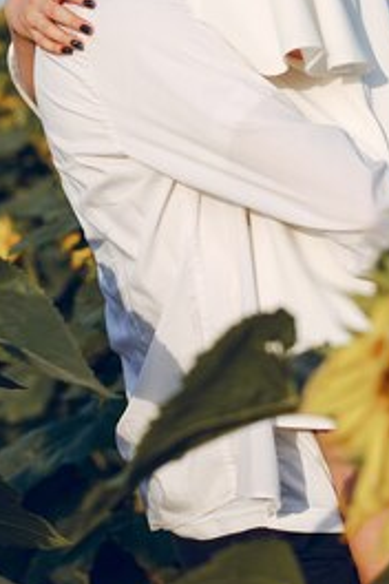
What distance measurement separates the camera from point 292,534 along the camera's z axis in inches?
77.9

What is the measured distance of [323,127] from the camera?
1.83 metres

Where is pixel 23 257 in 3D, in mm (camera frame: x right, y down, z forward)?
(-488, -98, 4807)

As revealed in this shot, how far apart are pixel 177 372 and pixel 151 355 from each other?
0.06 m

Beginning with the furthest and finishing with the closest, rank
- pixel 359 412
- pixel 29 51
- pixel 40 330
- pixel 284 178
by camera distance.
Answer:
1. pixel 29 51
2. pixel 284 178
3. pixel 40 330
4. pixel 359 412

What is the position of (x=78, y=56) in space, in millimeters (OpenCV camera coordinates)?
(-145, -294, 2091)

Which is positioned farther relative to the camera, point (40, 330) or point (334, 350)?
point (40, 330)

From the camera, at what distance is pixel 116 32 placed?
6.57 feet

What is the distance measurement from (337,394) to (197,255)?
0.89m

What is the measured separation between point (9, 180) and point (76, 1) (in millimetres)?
4624

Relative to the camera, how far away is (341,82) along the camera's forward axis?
203 cm

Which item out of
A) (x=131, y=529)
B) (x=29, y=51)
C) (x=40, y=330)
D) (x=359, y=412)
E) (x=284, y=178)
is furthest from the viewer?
(x=131, y=529)

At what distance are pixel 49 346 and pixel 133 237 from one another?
0.62 m

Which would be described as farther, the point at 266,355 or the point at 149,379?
the point at 149,379

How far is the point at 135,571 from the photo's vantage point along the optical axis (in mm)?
3735

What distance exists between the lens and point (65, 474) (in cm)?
385

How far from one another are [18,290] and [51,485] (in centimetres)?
227

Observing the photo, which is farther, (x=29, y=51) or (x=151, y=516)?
(x=29, y=51)

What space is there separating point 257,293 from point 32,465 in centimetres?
173

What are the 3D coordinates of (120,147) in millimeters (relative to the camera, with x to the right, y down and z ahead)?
(-90, -176, 2042)

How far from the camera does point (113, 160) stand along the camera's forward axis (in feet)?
6.88

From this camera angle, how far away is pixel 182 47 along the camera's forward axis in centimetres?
193

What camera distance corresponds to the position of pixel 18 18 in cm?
225
